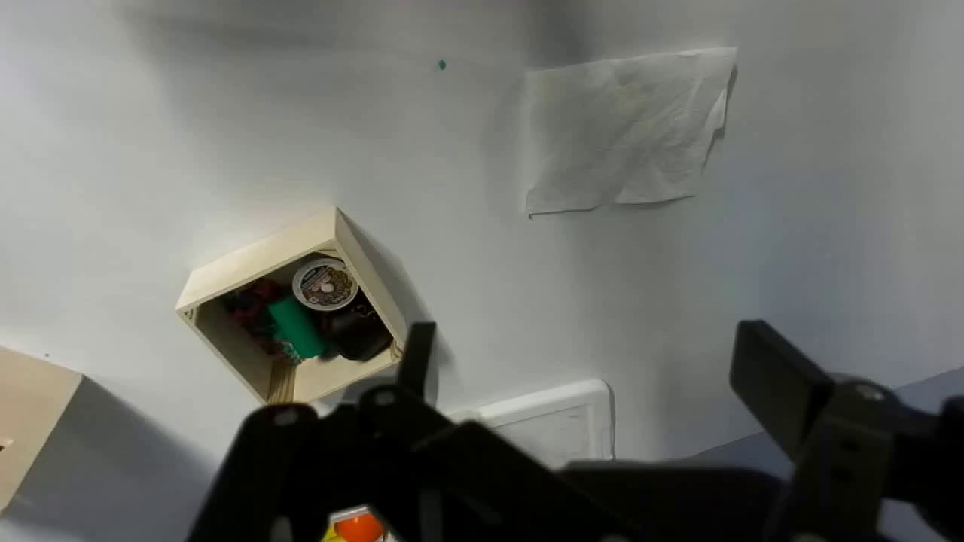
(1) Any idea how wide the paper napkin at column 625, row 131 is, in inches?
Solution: About 5 inches.
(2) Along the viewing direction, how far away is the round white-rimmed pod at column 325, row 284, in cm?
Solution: About 44 centimeters.
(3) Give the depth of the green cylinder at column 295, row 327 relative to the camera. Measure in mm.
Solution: About 468 millimeters.
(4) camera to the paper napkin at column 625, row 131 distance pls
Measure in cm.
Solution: About 48 centimeters.
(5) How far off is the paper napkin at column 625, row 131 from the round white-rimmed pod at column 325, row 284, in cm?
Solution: About 29 centimeters.
